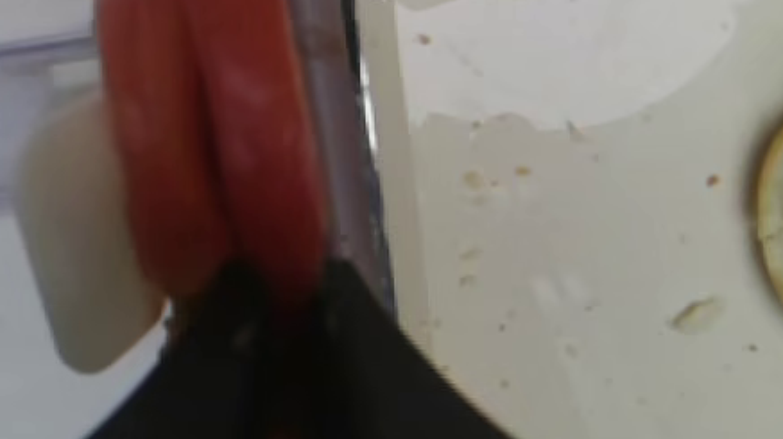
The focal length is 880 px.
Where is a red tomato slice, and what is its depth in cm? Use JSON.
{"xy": [153, 86], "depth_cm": 10.6}
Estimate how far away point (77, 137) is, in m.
0.12
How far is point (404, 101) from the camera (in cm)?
17.1
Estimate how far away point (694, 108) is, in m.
0.17
